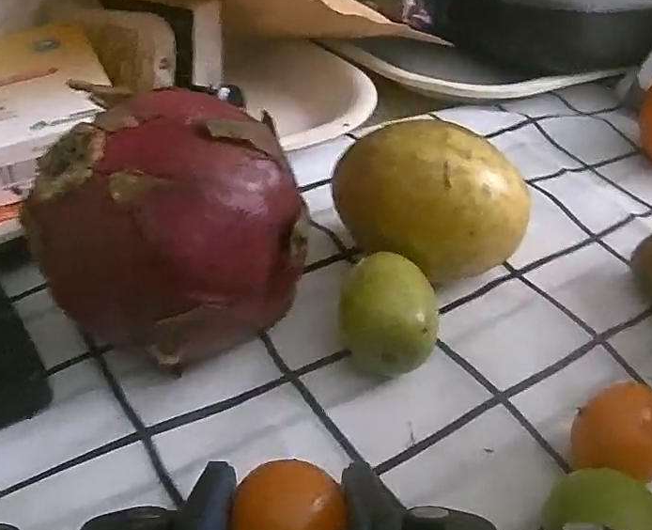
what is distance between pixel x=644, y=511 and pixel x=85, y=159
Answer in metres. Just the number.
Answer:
0.160
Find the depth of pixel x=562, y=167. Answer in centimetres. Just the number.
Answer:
30.3
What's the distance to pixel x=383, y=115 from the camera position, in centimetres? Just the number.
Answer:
32.6
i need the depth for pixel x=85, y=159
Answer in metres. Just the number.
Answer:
0.167
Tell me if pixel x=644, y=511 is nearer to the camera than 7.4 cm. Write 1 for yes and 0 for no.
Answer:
0
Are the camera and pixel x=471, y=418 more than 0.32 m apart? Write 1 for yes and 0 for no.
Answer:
0
